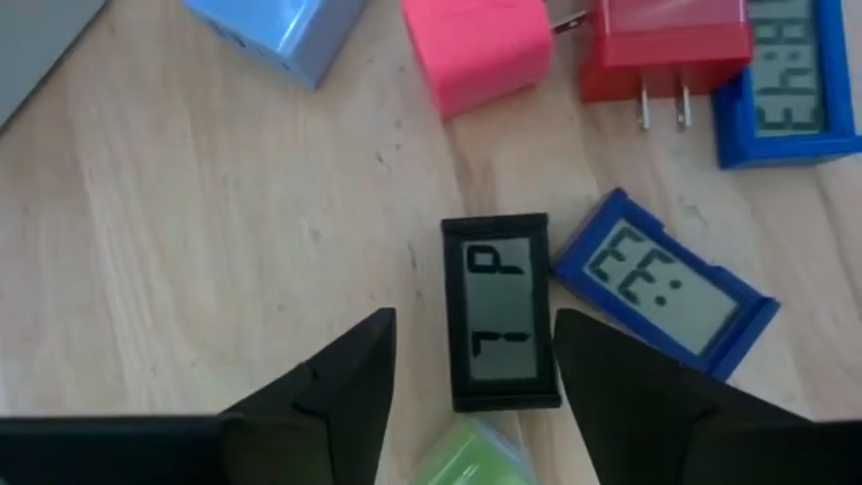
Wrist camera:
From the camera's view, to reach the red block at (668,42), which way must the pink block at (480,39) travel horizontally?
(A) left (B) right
B
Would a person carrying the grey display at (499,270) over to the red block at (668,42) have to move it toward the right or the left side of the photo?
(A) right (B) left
A
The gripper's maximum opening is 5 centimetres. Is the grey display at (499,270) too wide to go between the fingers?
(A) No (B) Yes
A
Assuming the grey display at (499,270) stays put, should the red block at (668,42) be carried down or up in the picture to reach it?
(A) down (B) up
A
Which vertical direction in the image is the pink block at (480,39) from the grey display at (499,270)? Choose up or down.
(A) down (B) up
B
